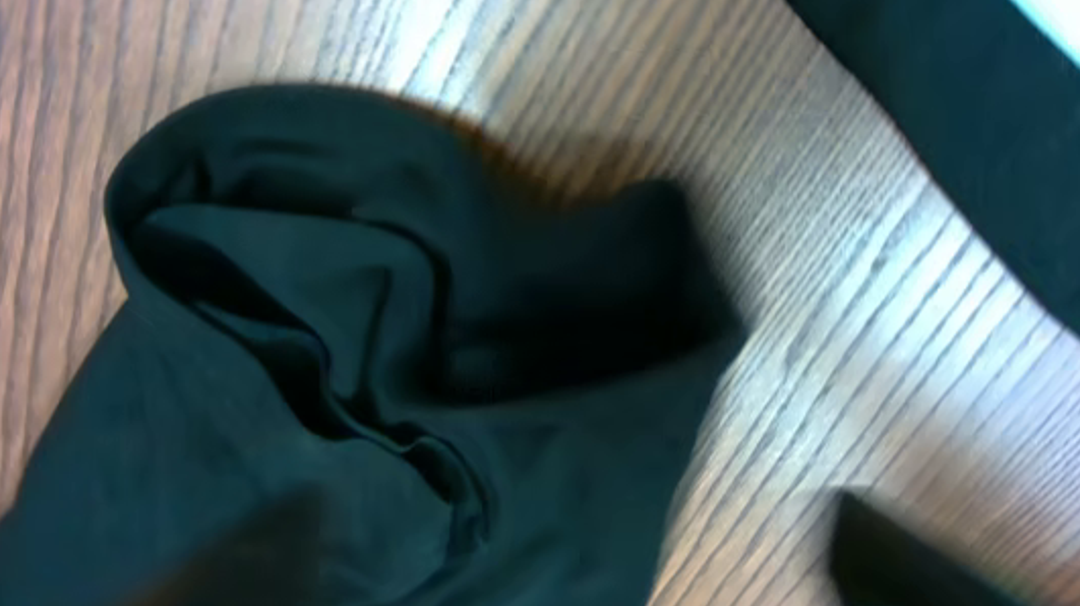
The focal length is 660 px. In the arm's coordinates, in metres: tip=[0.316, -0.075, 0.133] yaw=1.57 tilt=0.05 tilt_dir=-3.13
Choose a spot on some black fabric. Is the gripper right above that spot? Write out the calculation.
Black fabric: at (1078, 198)
Where the gripper would land: (576, 229)
Error right in the picture ≈ 0.164 m
Error up in the picture ≈ 0.014 m
Picture right, in the arm's axes = (cos(yaw), sin(yaw)) = (cos(1.57), sin(1.57)) = (0.001, 1.000)
Picture up, in the arm's axes = (-sin(yaw), cos(yaw)) = (-1.000, 0.001)
Move = error right · picture right + error up · picture up = 0.164 · (0.001, 1.000) + 0.014 · (-1.000, 0.001) = (-0.014, 0.164) m
New position = tip + move = (0.316, -0.075) + (-0.014, 0.164) = (0.302, 0.089) m
Distance to move = √((-0.014)² + 0.164²) = 0.165 m
Lined up (within 0.02 m)? 0.165 ≥ 0.02, so no
